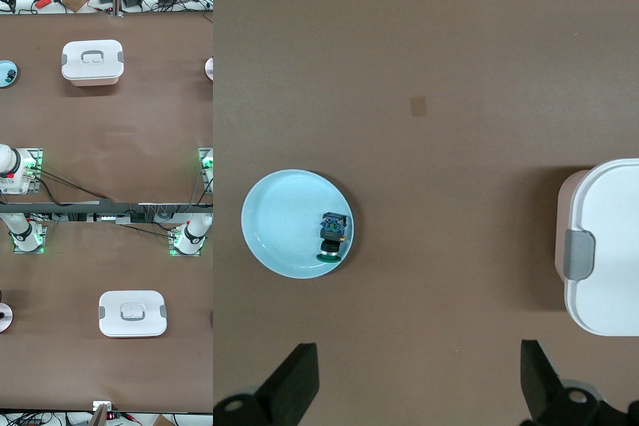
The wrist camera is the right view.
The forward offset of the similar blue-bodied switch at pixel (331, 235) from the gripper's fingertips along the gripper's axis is 15.4 inches.
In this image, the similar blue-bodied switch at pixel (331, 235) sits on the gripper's left.
